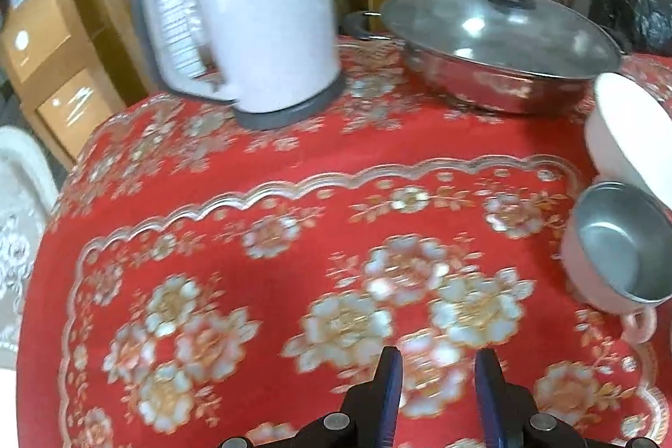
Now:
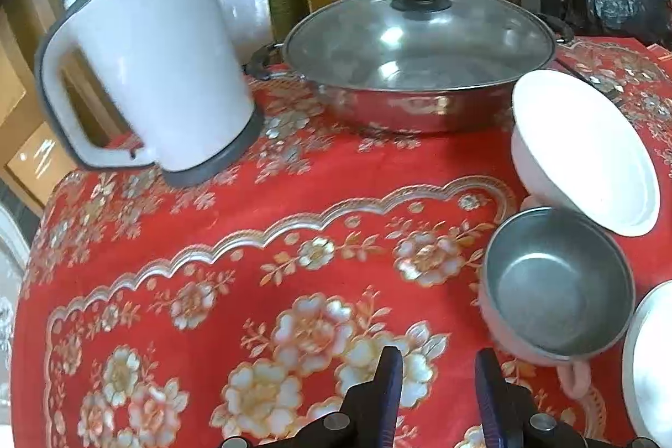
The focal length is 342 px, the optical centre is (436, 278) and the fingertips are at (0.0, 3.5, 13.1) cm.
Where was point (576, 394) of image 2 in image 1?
[643, 338]
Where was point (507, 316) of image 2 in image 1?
[594, 264]
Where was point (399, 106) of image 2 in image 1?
[488, 84]
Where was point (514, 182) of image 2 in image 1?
[584, 164]
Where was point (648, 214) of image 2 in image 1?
out of view
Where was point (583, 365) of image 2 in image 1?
[652, 312]
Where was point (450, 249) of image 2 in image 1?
[532, 210]
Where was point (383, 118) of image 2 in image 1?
[472, 91]
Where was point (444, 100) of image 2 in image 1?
[527, 85]
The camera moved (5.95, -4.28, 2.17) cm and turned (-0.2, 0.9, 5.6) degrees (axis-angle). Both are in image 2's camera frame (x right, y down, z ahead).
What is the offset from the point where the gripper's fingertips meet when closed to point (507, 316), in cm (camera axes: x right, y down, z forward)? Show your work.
In image 1: (594, 264)
Lens distortion: too large to triangulate
Depth ≈ 22.2 cm
Right of the camera = (x - centre x) * depth / focal length = (507 - 436) * 22.2 / 342 = 4.6 cm
Down from the camera = (y - centre y) * depth / focal length = (316 - 278) * 22.2 / 342 = 2.5 cm
Offset = (right, down, depth) - fingertips = (4.6, 2.5, 22.2) - (0.0, 3.5, 13.1) = (4.6, -1.0, 9.1) cm
Between the fingers? no
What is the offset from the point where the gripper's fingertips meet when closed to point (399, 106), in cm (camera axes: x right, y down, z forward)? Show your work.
In image 1: (488, 84)
Lens distortion: too large to triangulate
Depth ≈ 23.8 cm
Right of the camera ≈ -2.8 cm
Down from the camera ≈ -13.2 cm
Offset = (right, down, depth) - fingertips = (-2.8, -13.2, 23.8) - (0.0, 3.5, 13.1) = (-2.8, -16.7, 10.7) cm
Between the fingers? no
